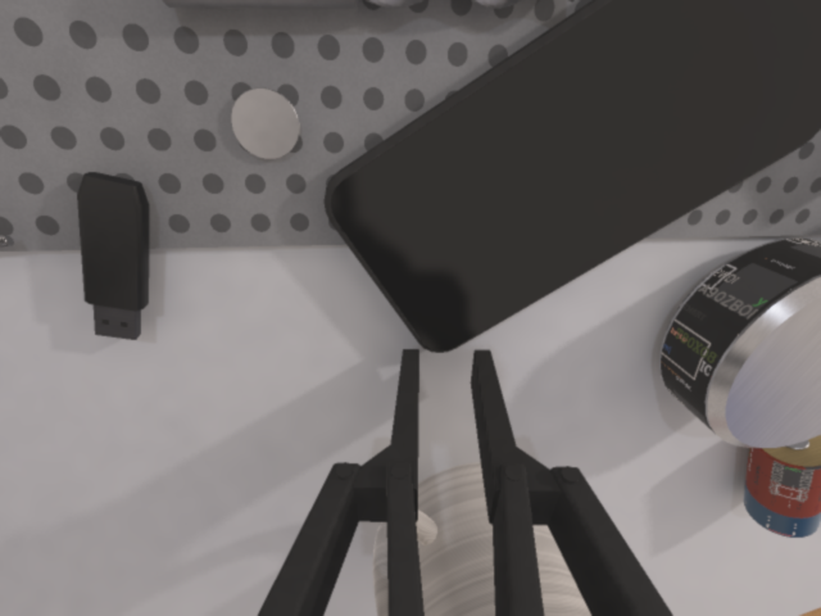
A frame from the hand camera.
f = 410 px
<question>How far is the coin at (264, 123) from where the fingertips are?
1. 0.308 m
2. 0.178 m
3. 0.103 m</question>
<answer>3</answer>
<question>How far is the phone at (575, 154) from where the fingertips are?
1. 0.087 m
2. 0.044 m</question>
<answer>1</answer>
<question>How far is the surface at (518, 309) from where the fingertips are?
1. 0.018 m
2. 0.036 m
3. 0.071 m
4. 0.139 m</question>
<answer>2</answer>
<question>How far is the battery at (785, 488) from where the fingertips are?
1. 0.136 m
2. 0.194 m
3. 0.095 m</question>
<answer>2</answer>
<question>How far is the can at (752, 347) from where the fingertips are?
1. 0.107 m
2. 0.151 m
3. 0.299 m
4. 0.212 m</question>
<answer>1</answer>
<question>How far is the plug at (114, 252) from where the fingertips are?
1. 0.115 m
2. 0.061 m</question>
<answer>1</answer>
